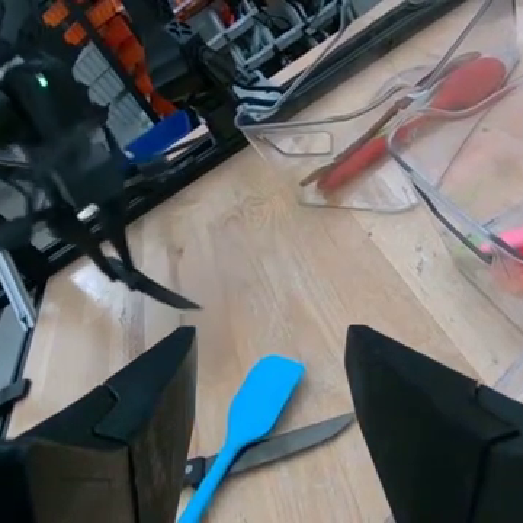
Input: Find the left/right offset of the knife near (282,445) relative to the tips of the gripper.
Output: 2.7cm right.
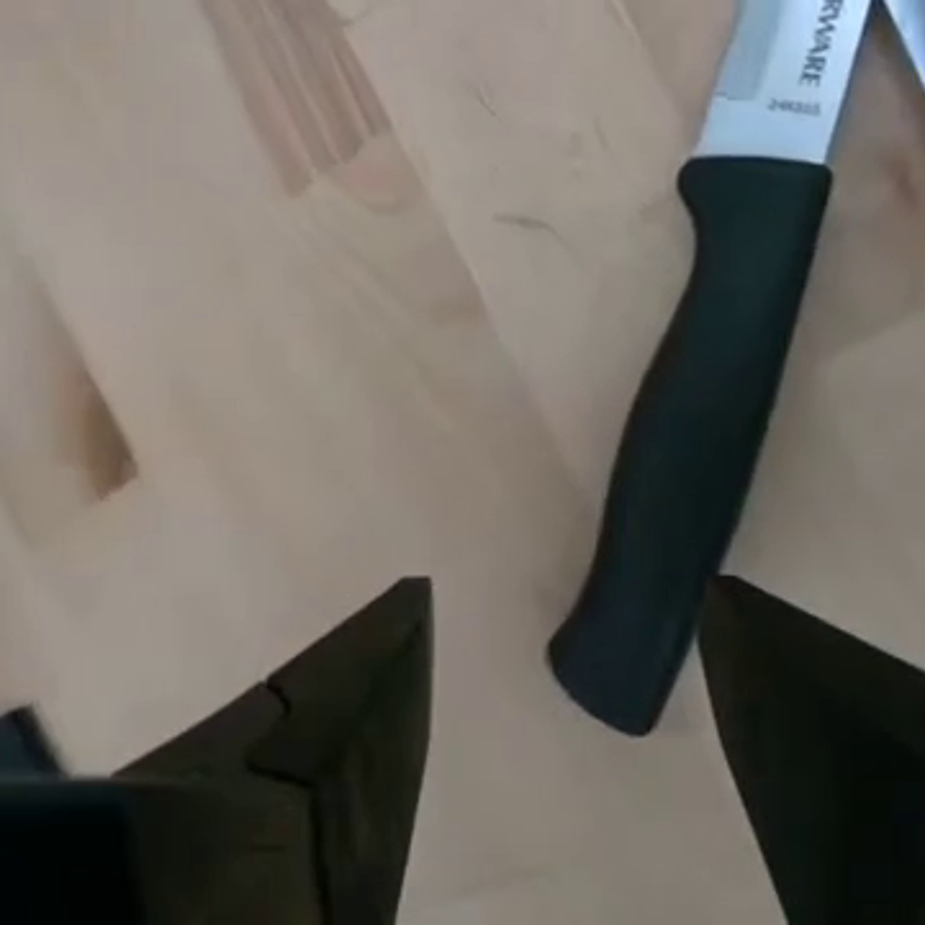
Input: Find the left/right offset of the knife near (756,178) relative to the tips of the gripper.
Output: 3.3cm right.
